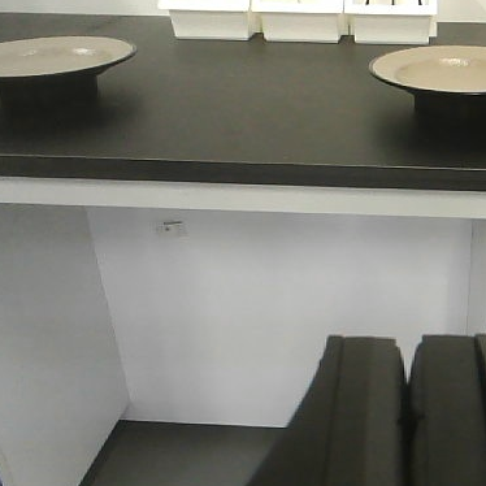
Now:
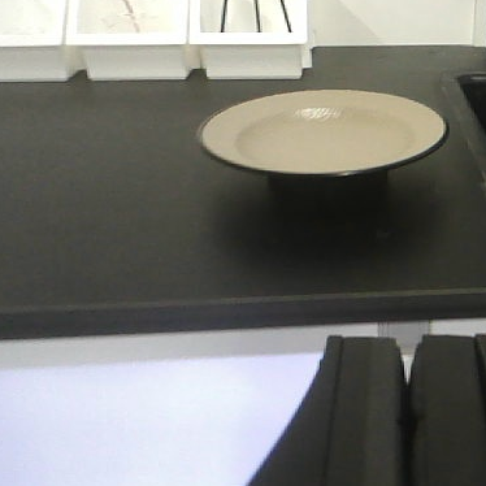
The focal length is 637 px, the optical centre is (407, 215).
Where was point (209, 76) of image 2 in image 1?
[356, 40]
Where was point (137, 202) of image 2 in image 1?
[323, 114]
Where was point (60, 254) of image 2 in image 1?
[281, 138]
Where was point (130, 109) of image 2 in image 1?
[301, 60]
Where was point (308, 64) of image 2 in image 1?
[434, 33]
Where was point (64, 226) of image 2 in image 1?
[278, 124]
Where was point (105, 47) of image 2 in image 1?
[280, 14]
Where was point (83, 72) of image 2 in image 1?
[260, 33]
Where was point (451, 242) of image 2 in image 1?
out of view
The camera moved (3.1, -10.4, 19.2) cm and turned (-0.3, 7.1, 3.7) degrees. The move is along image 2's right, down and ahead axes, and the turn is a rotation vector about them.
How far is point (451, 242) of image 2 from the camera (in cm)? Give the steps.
Same point in image 1: out of view, so can't triangulate
Depth ≈ 49.9 cm
